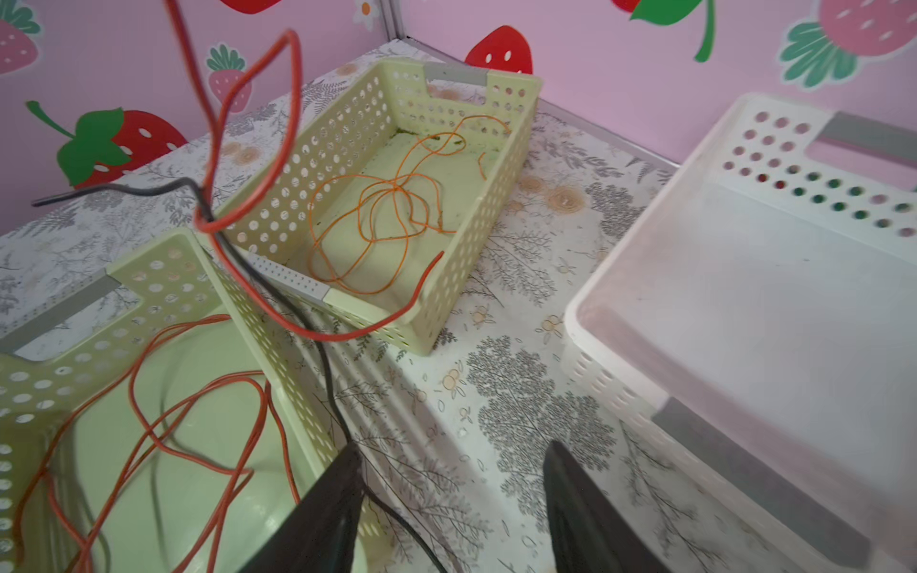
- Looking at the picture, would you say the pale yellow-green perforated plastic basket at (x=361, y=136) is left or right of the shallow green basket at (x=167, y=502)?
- right
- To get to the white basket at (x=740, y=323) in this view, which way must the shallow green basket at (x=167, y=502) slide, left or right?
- right
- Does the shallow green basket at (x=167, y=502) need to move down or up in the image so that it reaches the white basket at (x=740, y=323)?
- up
